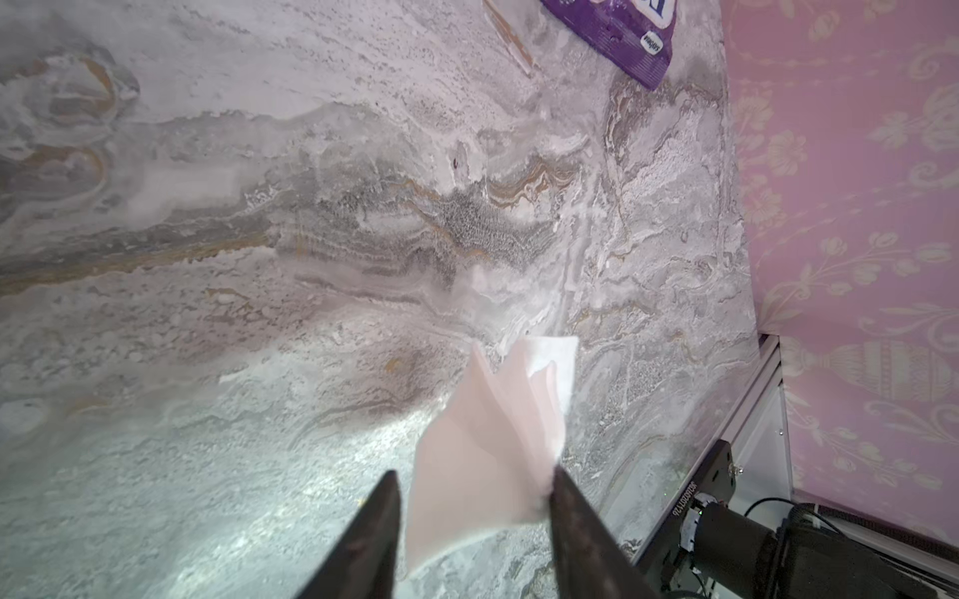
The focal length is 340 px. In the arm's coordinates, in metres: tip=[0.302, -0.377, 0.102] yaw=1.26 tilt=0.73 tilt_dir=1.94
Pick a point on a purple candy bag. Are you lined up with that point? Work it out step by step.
Purple candy bag: at (627, 28)
Spot straight below the gripper: (375, 398)
Gap right in the image ≈ 0.180 m
Gap up in the image ≈ 0.225 m
Image right, in the arm's axes = (cos(yaw), sin(yaw)) = (cos(1.26), sin(1.26)) = (0.306, 0.952)
Image up, in the arm's axes = (-sin(yaw), cos(yaw)) = (-0.952, 0.306)
Move = gap right · image right + gap up · image up = 0.180 · (0.306, 0.952) + 0.225 · (-0.952, 0.306) = (-0.159, 0.240) m
Target = tip + move = (0.302, -0.377) + (-0.159, 0.240) = (0.143, -0.137) m
Length of the move = √((-0.159)² + 0.240²) = 0.288 m
Lined up (within 0.02 m)? 0.288 ≥ 0.02, so no
